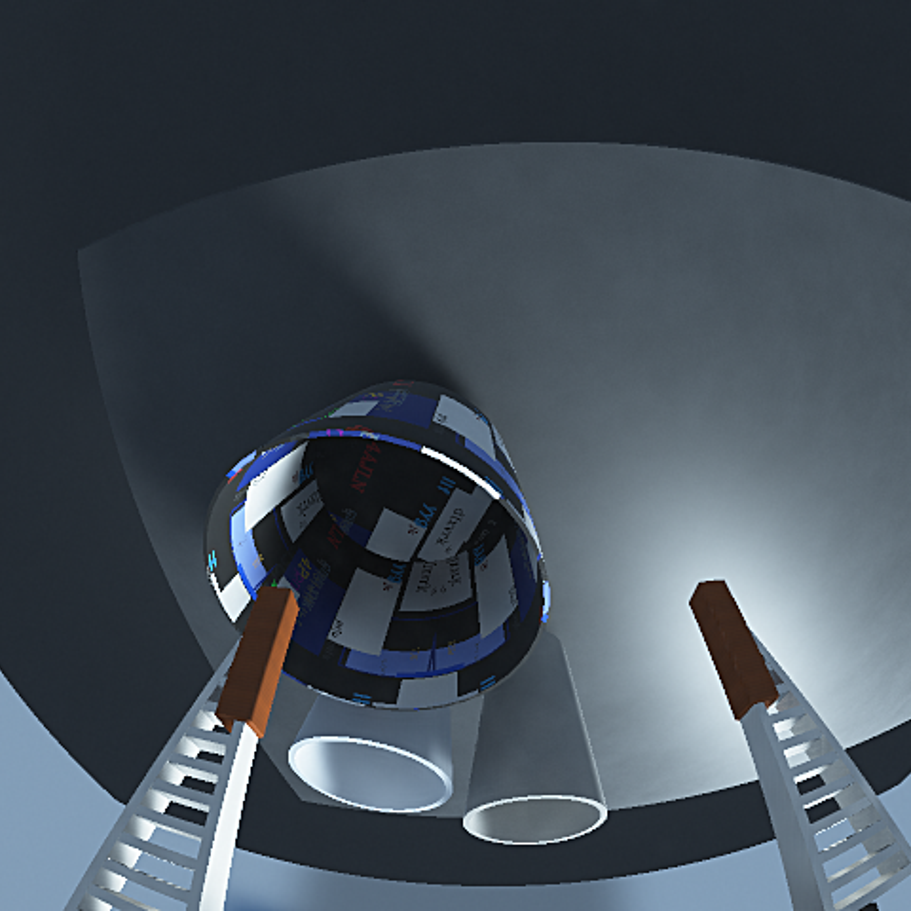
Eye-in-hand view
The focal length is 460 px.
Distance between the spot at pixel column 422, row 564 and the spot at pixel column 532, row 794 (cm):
12.6
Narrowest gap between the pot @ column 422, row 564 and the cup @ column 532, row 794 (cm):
4.8
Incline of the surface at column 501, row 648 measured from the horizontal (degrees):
86
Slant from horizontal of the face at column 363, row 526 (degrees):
0
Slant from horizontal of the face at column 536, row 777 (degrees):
85
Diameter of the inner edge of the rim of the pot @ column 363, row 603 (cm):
11.1
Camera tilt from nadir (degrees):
23
